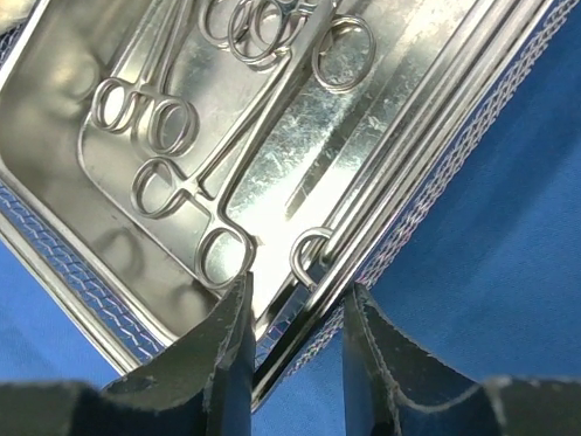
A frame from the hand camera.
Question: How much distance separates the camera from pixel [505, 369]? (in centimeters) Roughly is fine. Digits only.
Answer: 17

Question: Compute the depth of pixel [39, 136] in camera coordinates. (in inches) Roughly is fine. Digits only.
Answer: 8

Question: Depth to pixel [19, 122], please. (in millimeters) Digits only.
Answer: 209

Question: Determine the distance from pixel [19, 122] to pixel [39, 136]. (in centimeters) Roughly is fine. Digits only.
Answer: 1

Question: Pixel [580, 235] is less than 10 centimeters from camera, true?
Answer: nope

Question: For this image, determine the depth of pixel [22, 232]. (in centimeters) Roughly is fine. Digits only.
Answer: 18

